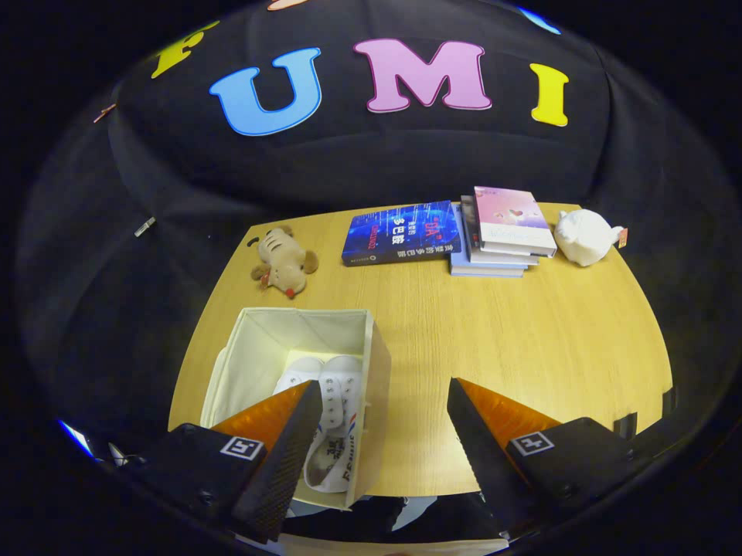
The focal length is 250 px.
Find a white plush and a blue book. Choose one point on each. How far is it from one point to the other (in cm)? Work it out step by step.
White plush: at (584, 235), depth ≈ 42.3 cm
Blue book: at (400, 232), depth ≈ 56.4 cm
Gap across the image ≈ 40.4 cm
Depth gap = 56.4 - 42.3 = 14.1 cm
Distance = √(gap across the image² + depth gap²) = √(40.4² + 14.1²) = 42.8 cm
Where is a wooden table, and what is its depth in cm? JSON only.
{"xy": [542, 331], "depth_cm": 40.3}
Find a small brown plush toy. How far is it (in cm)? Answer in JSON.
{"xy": [284, 262], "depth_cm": 55.4}
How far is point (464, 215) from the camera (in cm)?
57.6
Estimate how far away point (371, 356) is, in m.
0.270
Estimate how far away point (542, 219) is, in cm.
48.0
